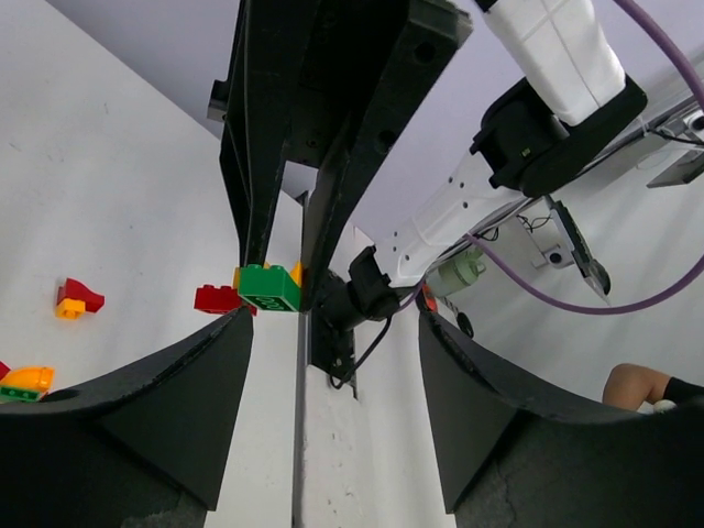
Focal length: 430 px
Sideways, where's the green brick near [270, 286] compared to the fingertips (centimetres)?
left by 2.4

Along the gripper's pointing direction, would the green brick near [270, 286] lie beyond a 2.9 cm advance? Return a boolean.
false

